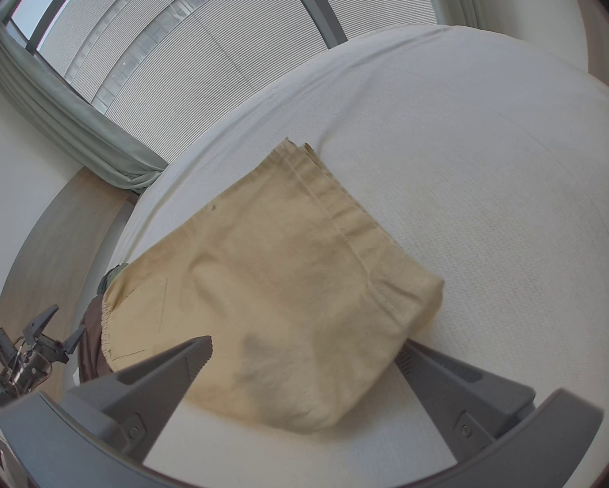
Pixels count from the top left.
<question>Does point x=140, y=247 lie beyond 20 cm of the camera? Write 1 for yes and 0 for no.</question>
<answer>1</answer>
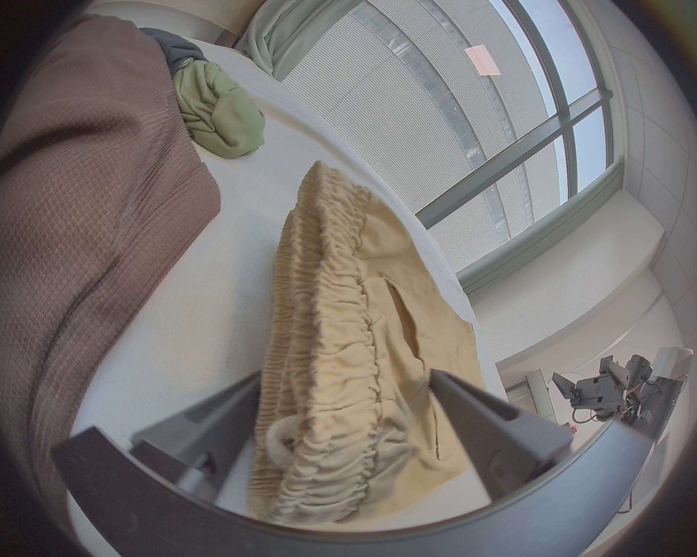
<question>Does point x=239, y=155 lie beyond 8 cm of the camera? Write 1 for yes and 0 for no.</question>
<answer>1</answer>
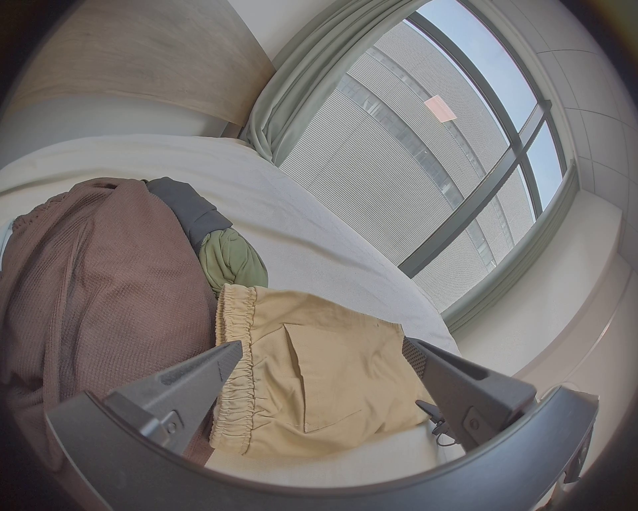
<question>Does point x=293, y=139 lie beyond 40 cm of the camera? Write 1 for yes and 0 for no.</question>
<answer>1</answer>
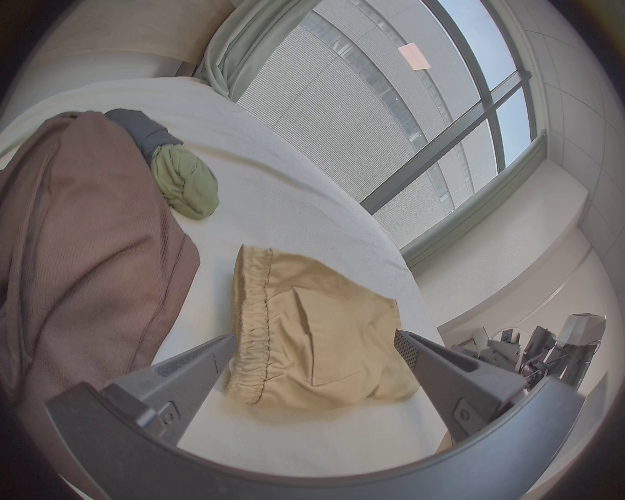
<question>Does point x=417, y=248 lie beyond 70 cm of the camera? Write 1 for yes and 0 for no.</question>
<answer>1</answer>
